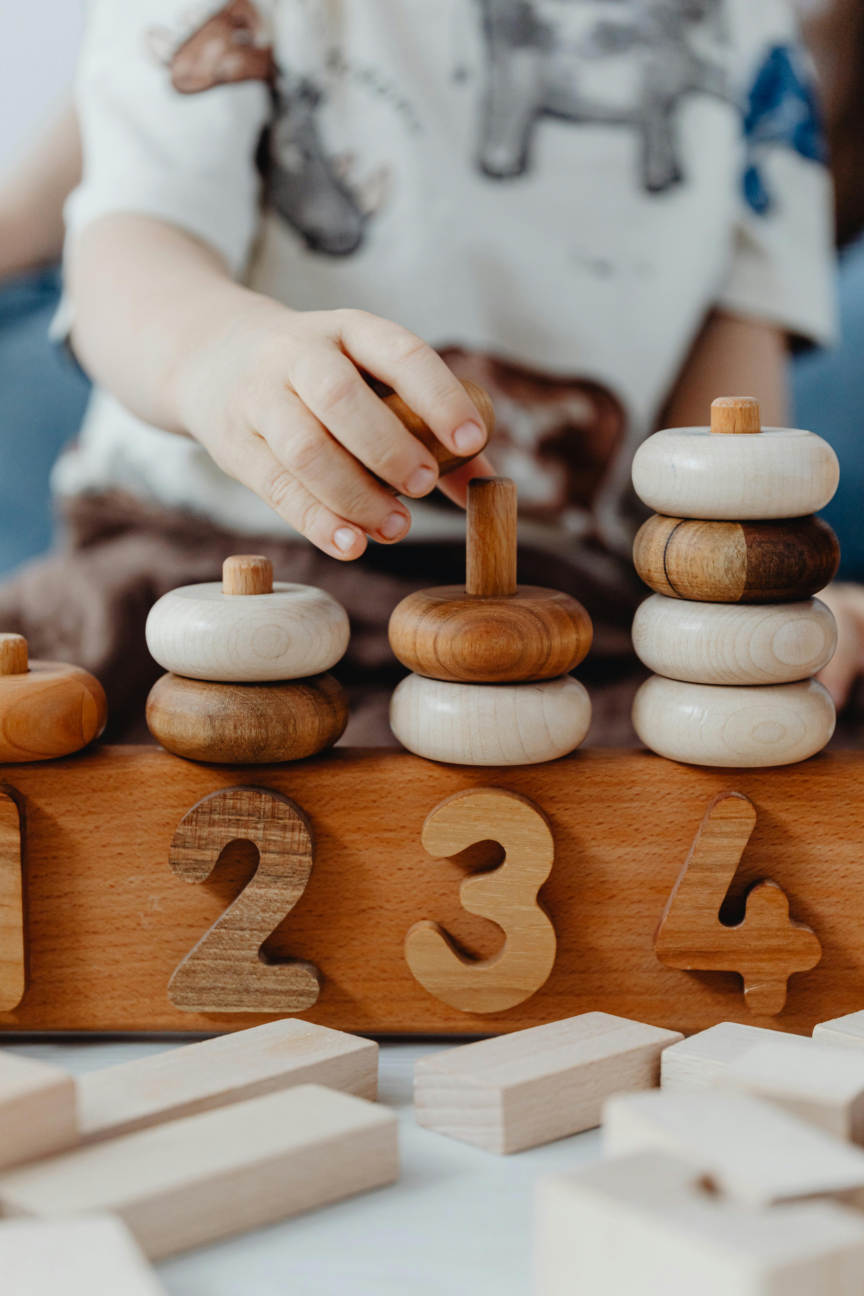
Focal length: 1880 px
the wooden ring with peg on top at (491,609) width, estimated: 4.5 centimeters
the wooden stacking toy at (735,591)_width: 3.8 centimeters
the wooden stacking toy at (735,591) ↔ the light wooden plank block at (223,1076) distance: 14.9 centimeters
